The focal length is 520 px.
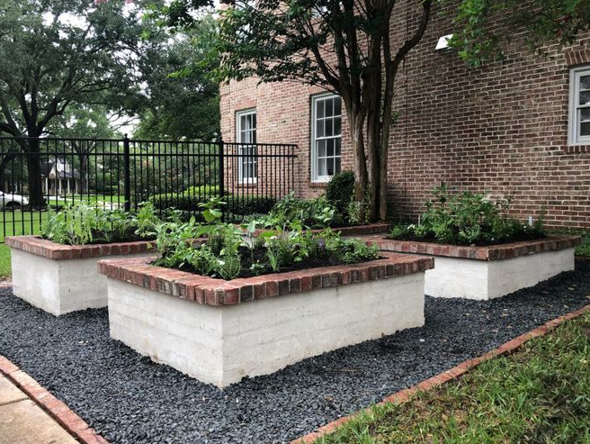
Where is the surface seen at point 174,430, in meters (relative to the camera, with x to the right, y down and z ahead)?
(-0.58, 1.01, 2.53)

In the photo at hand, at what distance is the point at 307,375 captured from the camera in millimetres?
3212

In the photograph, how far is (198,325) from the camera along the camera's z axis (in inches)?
123

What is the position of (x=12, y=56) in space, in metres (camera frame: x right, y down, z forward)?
(-9.97, -5.83, 18.27)

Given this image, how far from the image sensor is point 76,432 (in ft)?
8.28

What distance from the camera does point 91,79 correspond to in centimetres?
2126

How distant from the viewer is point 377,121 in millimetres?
8714

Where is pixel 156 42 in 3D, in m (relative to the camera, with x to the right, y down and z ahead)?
(-5.56, -7.22, 20.91)

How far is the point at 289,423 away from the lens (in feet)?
8.49

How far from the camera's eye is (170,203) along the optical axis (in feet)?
41.4

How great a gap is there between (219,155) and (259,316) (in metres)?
7.15

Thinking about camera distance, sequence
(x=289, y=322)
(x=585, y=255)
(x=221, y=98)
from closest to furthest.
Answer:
(x=289, y=322)
(x=585, y=255)
(x=221, y=98)

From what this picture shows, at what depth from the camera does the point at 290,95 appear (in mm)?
12614

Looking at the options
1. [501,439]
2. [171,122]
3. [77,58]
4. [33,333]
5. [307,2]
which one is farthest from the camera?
[171,122]

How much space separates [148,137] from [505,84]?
2920cm

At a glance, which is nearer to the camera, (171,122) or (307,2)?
(307,2)

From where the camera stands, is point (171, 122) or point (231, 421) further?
point (171, 122)

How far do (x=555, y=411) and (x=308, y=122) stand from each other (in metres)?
10.2

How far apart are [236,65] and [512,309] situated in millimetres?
5822

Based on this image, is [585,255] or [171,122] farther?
[171,122]

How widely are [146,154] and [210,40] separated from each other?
7.91 feet

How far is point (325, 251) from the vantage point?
13.6 ft

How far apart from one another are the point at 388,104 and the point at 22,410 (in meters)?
7.19
